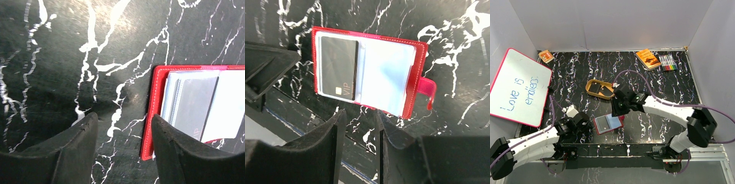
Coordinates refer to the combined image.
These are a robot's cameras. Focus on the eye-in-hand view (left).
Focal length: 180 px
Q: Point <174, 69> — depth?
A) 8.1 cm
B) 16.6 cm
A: B
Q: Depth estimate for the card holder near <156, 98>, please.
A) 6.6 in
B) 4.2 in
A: A
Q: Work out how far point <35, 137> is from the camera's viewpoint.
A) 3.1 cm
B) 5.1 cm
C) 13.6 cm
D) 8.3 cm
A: C
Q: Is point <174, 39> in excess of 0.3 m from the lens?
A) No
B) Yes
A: A
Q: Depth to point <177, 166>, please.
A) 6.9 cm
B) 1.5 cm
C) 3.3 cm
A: A
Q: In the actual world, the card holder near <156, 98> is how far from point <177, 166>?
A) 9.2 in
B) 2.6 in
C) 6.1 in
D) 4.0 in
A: D
